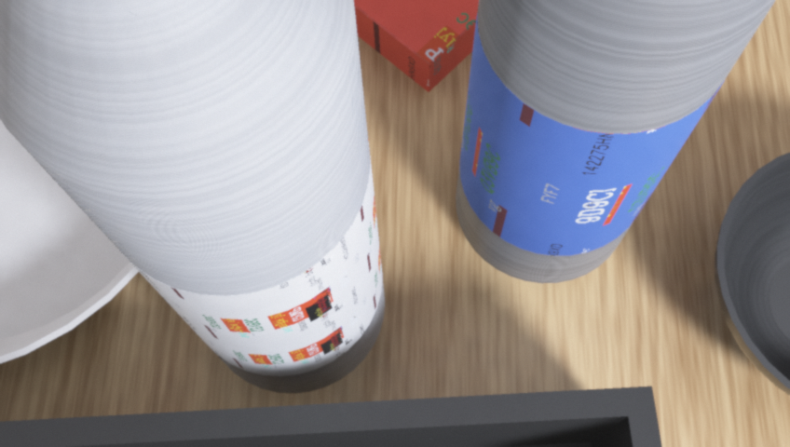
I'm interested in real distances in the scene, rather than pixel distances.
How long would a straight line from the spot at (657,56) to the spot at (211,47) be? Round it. 0.13 metres.
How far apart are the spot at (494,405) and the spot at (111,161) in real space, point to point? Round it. 0.19 metres.
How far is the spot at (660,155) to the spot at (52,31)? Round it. 0.21 metres.
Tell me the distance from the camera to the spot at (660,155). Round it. 0.30 metres.
